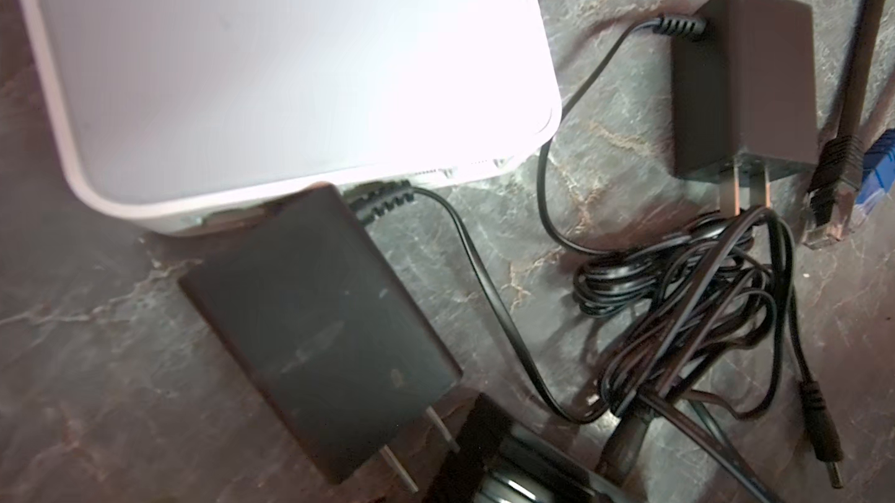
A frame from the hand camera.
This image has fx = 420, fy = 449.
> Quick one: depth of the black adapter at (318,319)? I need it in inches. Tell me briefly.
Roughly 3.3 inches.
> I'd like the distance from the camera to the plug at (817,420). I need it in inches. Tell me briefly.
Looks like 6.0 inches.
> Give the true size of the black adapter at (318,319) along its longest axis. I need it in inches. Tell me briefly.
About 1.9 inches, I think.
